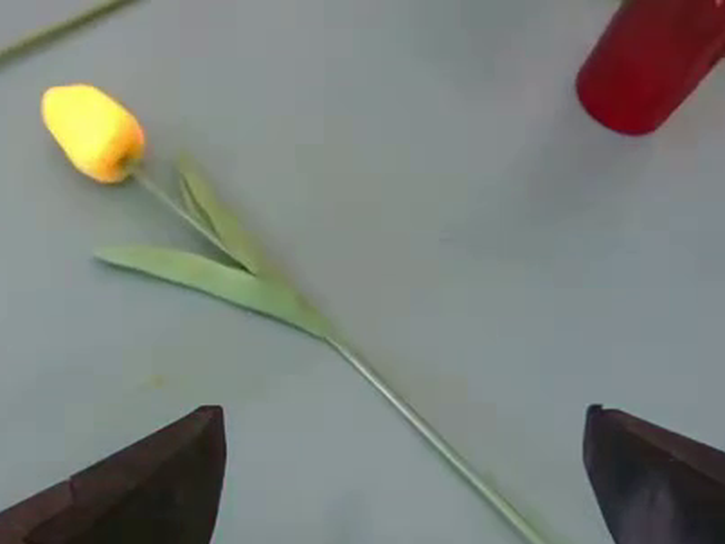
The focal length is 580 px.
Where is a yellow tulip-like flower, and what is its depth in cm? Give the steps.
Location: (98, 134)
Endpoints: (52, 89), (128, 165)
Span in pixels = sqrt((128 - 52)^2 + (165 - 89)^2) = 107 px
Actual span: about 4.6 cm
Distance from the camera = focal length * actual span / span in pixels = 580 * 4.6 / 107 = 24.9 cm
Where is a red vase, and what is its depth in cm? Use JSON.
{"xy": [666, 38], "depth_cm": 28.9}
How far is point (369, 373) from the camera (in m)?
0.254
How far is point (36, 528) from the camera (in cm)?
6.2
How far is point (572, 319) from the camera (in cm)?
28.3
